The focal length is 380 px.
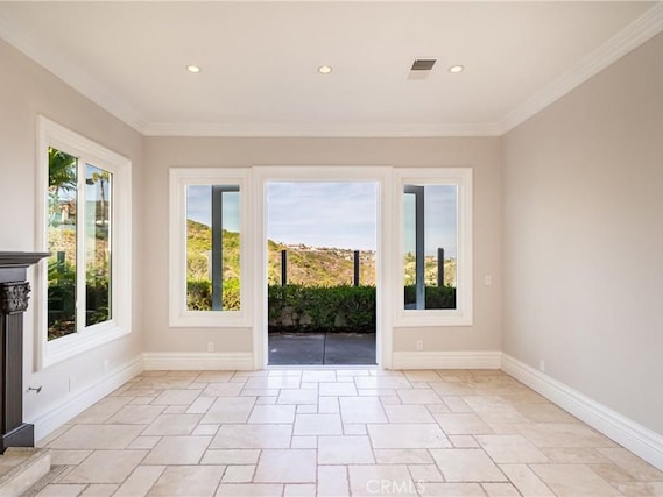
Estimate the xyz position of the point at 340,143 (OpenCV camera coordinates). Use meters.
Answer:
(0.11, -1.24, 4.47)

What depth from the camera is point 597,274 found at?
299 cm

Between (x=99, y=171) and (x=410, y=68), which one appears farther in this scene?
(x=99, y=171)

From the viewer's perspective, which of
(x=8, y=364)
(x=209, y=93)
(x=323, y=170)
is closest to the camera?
(x=8, y=364)

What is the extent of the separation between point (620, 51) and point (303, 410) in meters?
3.73

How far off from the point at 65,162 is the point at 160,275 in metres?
1.62

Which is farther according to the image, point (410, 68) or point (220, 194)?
point (220, 194)

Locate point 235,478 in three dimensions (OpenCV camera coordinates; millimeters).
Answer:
(-590, 1422, 2324)

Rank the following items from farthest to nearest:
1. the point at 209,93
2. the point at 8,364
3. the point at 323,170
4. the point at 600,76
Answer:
the point at 323,170 > the point at 209,93 > the point at 600,76 > the point at 8,364

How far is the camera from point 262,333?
4.51m

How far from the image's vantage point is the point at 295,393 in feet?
12.3

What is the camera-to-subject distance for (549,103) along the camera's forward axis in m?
3.56

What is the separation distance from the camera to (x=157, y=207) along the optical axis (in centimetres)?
446

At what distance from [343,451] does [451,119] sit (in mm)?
3548

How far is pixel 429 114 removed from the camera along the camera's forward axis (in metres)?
4.11

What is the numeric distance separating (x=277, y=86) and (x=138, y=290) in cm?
277

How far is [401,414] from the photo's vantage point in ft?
10.7

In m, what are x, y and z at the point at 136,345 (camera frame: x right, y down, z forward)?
(-2.23, 1.11, 4.31)

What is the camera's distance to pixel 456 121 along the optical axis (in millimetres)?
4343

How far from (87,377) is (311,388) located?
2088 millimetres

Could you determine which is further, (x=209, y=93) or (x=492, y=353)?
(x=492, y=353)

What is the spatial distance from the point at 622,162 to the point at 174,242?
4.38m

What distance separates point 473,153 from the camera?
14.9ft
